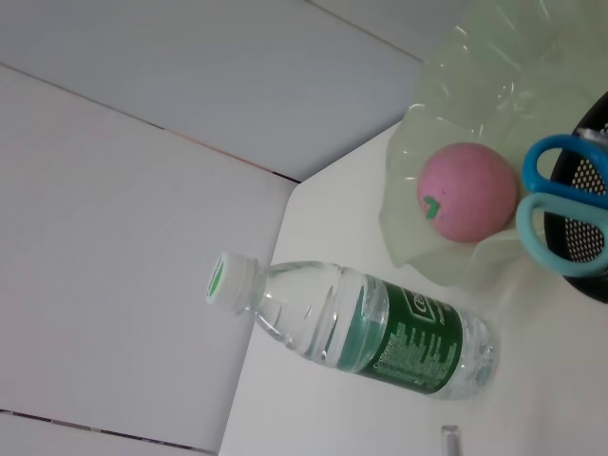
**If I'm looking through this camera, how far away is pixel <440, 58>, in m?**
0.447 m

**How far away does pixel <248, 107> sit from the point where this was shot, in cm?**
67.2 cm

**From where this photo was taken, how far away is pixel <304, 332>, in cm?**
32.4 cm

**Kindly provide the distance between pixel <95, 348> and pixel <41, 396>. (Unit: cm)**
8.0 cm

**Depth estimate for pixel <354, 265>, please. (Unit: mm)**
579 mm

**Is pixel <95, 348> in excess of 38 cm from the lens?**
yes

